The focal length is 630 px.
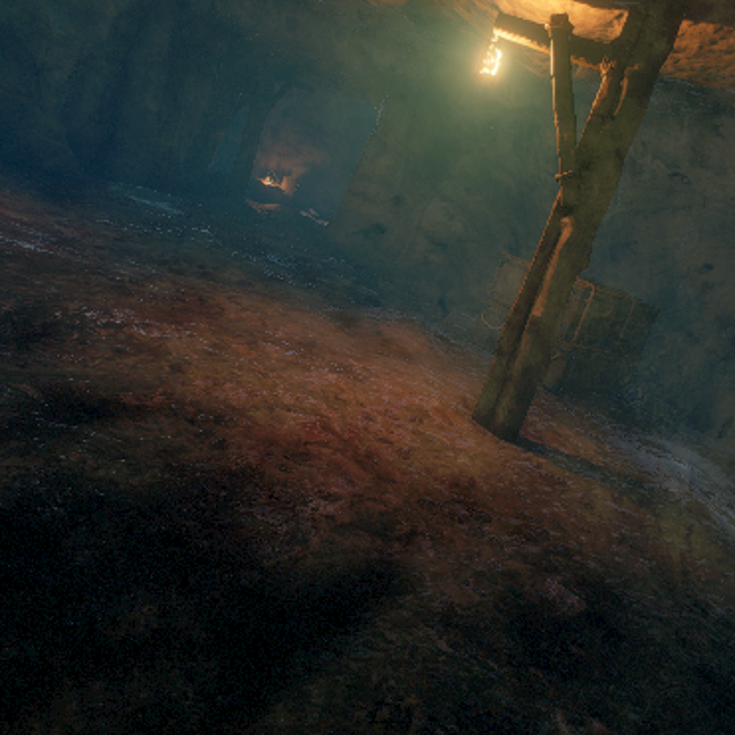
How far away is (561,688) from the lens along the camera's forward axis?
3338 millimetres

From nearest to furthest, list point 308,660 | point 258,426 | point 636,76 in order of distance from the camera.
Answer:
point 308,660
point 258,426
point 636,76

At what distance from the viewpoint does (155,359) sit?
5.85 meters

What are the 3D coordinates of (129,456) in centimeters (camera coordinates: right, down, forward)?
(-151, 55, 431)

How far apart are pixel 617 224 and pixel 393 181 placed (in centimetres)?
528

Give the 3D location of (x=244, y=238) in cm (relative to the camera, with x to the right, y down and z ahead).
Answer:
(-262, -285, 1388)

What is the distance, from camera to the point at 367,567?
399cm

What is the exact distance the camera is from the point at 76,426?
443 cm

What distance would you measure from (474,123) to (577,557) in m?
11.7

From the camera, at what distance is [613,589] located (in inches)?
176

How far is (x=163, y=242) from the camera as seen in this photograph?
10009 mm

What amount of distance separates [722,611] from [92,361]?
5377mm

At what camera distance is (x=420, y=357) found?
9031mm

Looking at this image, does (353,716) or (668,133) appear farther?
(668,133)

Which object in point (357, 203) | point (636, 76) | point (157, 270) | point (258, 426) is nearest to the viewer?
point (258, 426)

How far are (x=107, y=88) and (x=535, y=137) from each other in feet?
34.4

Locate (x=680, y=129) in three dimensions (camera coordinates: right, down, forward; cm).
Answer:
(586, -445, 1103)

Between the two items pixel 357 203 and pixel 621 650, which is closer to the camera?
pixel 621 650

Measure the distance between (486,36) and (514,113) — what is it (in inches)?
170

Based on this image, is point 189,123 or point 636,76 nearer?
point 636,76

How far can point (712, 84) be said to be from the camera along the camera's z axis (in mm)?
7566

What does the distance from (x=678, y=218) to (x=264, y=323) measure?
905 cm

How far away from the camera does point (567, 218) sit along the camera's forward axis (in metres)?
6.33
